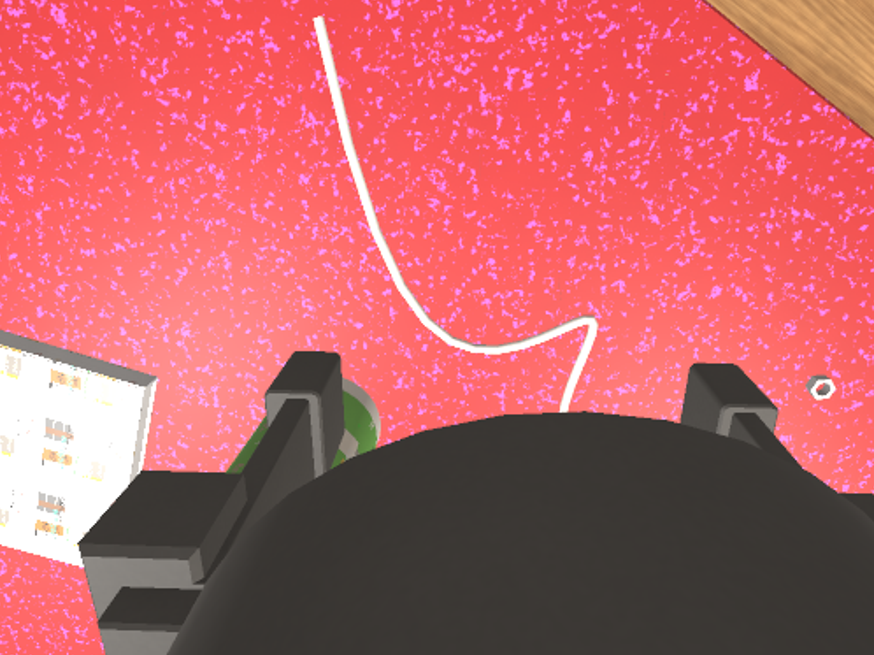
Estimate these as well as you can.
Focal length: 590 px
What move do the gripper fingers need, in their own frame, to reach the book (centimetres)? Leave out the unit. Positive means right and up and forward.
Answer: (-29.8, -13.8, 19.6)
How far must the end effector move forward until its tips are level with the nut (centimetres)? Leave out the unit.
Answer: 20.6
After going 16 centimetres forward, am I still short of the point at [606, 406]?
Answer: yes
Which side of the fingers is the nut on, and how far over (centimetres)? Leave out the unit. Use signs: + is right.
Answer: 20.4
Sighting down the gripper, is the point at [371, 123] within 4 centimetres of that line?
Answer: no
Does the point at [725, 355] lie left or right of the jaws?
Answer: right
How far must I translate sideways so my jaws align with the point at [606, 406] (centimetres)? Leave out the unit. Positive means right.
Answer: 7.4
